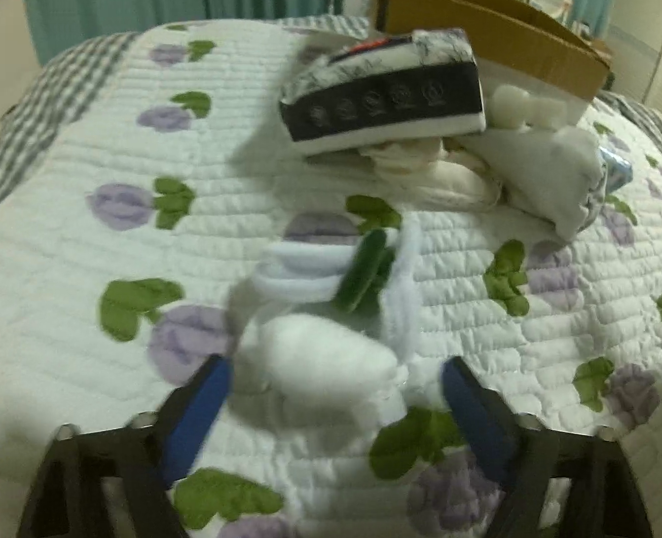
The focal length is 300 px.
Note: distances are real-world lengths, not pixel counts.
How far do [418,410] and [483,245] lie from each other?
0.329 ft

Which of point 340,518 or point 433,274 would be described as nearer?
point 340,518

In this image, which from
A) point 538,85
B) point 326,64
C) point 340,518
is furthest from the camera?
point 538,85

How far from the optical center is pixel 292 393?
10.0 centimetres

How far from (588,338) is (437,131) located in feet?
0.49

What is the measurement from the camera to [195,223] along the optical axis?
165 mm

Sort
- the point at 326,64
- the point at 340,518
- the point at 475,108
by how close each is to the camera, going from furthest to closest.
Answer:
the point at 326,64
the point at 475,108
the point at 340,518

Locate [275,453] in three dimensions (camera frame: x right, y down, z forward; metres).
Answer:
(-0.023, 0.077, 0.109)

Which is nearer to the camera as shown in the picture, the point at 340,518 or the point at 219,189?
the point at 340,518

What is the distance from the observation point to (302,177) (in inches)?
7.27

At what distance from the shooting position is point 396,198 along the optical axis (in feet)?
0.59

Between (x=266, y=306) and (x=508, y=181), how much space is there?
0.17 metres

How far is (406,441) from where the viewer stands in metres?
0.11

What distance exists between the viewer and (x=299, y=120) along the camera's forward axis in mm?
160

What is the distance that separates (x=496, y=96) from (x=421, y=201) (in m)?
0.09

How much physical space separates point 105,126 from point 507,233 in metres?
0.30

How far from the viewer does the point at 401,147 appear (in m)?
0.16

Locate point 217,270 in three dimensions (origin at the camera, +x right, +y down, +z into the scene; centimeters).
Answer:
(-6.0, 0.0, 15.4)

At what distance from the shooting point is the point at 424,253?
0.16m

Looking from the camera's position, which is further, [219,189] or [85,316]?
[219,189]

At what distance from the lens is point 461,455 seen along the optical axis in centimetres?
10.0

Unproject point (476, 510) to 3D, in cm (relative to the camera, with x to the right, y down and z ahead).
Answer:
(6.1, 10.0, 8.6)

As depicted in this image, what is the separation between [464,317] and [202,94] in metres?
0.27
